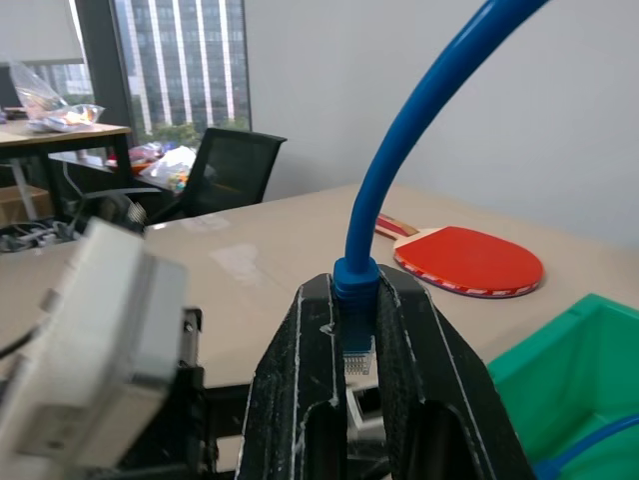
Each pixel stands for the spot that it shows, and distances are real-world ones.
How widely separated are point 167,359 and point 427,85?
0.084 m

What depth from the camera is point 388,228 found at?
56.3cm

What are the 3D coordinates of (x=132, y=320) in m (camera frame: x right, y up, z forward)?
(-0.043, -0.019, 0.094)

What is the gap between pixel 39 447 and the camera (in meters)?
0.089

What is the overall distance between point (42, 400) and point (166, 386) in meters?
0.025

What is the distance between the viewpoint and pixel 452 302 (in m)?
0.393

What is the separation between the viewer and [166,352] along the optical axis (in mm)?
98

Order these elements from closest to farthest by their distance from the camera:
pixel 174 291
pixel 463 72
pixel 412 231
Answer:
1. pixel 463 72
2. pixel 174 291
3. pixel 412 231

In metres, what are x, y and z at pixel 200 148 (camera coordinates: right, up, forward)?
(-0.301, 0.242, 1.046)

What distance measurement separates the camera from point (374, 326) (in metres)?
0.095

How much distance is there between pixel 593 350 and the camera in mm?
242

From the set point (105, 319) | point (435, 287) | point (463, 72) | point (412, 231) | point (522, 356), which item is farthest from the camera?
point (412, 231)

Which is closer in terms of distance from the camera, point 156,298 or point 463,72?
point 463,72

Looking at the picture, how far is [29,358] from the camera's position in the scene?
81mm

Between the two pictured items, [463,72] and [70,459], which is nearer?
[463,72]

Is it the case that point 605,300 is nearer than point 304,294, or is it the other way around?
point 304,294

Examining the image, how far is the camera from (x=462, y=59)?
0.208 feet

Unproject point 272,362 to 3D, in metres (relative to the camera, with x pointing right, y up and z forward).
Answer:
(-0.007, -0.021, 0.069)

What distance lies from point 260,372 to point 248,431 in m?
0.011

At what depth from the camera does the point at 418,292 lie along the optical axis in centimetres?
8.0
